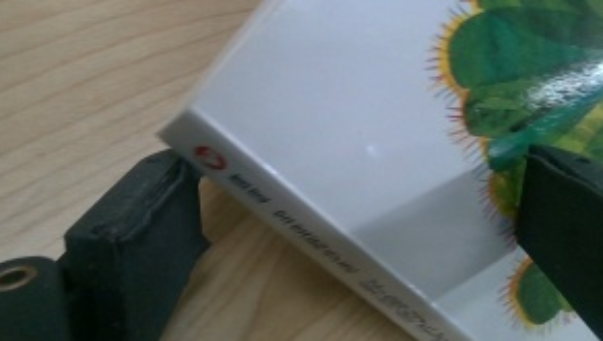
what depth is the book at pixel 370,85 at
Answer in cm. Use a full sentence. The depth of the book at pixel 370,85 is 8.1 centimeters.
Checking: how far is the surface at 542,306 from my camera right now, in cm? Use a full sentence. From the lens, the surface at 542,306 is about 10.0 centimeters away.
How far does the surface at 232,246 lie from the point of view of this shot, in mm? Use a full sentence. From the viewpoint of this photo, the surface at 232,246 is 124 millimeters away.
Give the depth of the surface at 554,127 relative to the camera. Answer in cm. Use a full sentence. From the lens, the surface at 554,127 is about 9.7 centimeters away.
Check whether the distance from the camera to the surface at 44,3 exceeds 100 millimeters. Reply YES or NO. YES
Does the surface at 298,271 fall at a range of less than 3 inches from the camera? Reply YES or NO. NO
